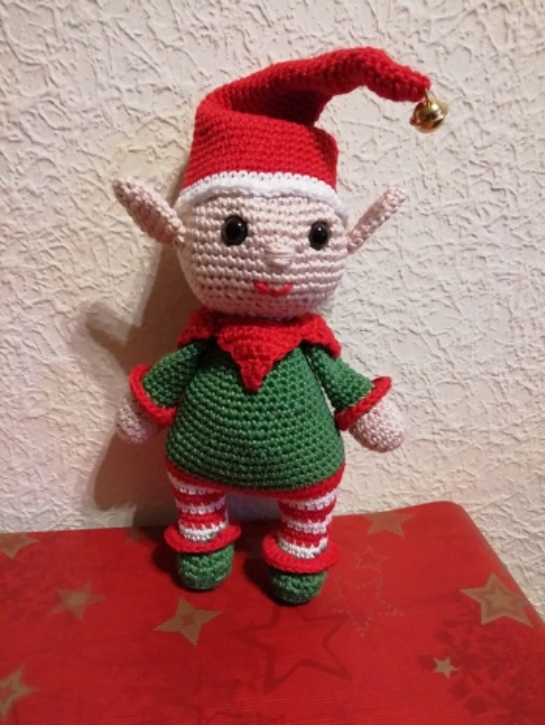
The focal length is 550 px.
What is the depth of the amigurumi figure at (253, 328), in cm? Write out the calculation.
Endpoints: (340, 48), (288, 603)
Physical span ≈ 27.8 cm
Span in the image = √((340 − 288)² + (603 − 48)²) = 557 px
Depth = focal length × physical span / span in the image = 550 × 27.8 / 557 = 27.5 cm
